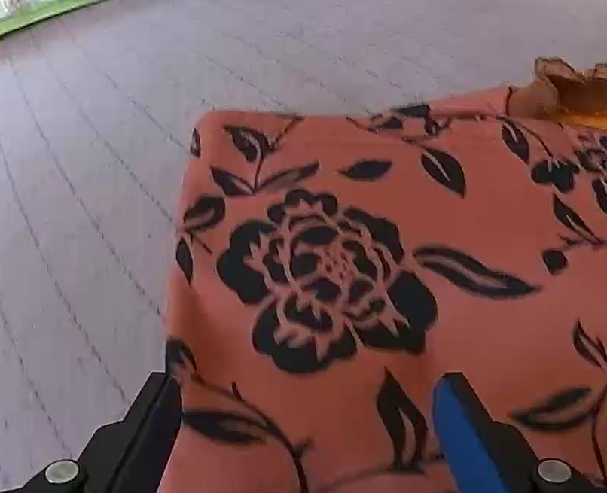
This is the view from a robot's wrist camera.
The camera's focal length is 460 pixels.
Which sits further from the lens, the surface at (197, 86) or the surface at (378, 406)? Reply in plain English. the surface at (197, 86)
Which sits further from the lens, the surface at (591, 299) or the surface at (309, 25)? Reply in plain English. the surface at (309, 25)
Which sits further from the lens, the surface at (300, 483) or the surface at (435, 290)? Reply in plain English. the surface at (435, 290)
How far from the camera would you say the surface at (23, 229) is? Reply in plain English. Looks like 23.5 cm.
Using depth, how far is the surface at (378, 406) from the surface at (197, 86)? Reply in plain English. I get 25.1 cm.
